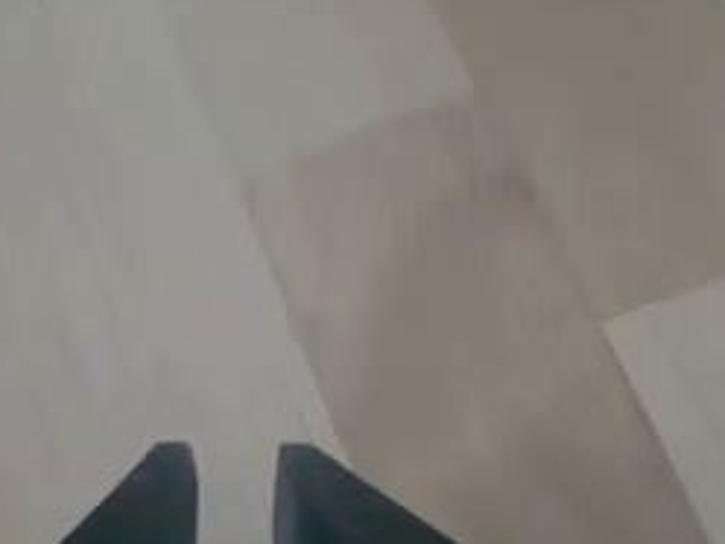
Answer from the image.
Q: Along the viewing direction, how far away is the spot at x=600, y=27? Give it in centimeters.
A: roughly 19.1 centimeters
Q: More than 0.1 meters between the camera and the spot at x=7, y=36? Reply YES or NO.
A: YES
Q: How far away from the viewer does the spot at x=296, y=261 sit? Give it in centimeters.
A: roughly 16.9 centimeters
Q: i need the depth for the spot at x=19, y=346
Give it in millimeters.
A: roughly 159 millimeters
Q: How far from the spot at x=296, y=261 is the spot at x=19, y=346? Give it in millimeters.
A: roughly 51 millimeters
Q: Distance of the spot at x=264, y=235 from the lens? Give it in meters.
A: roughly 0.170 meters
